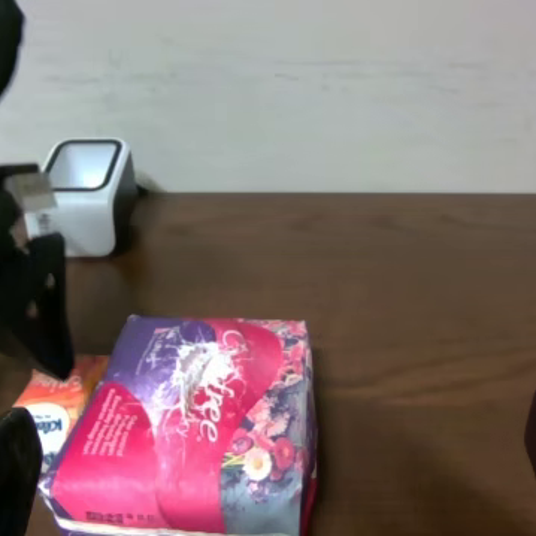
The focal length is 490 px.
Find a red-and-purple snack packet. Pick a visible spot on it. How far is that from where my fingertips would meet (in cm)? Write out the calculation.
Where the fingertips would meet: pixel (269, 443), depth ≈ 9.5 cm
Red-and-purple snack packet: pixel (187, 459), depth ≈ 21.7 cm
Ahead = object depth - fingertip depth = 21.7 - 9.5 = 12.2 cm
Right of the fingertips ≈ -3.7 cm
Down from the fingertips ≈ 5.2 cm
Distance = sqrt(ahead^2 + right^2 + down^2) = sqrt(12.2^2 + (-3.7)^2 + 5.2^2) = 13.8 cm
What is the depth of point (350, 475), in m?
0.272
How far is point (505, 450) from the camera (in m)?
0.283
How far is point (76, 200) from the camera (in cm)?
44.8
